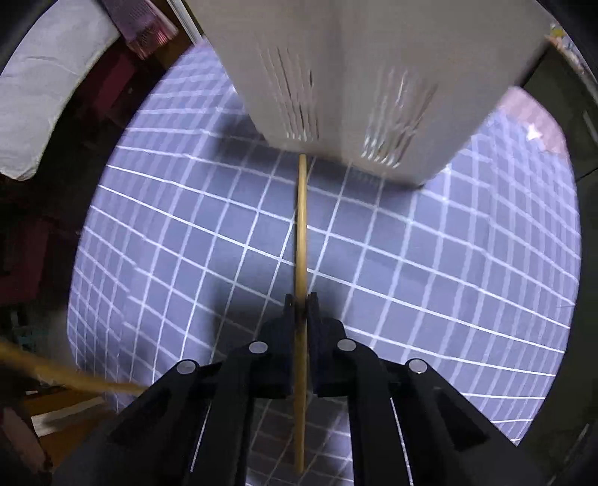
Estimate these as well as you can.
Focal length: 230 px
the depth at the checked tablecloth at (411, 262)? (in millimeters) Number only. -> 141
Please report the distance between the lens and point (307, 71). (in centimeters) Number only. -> 8.1
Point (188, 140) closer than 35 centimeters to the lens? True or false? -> true
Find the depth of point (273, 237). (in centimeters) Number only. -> 15.7
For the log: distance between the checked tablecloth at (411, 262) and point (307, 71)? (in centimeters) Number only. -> 12.9
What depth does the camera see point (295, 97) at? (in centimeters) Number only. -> 10.4
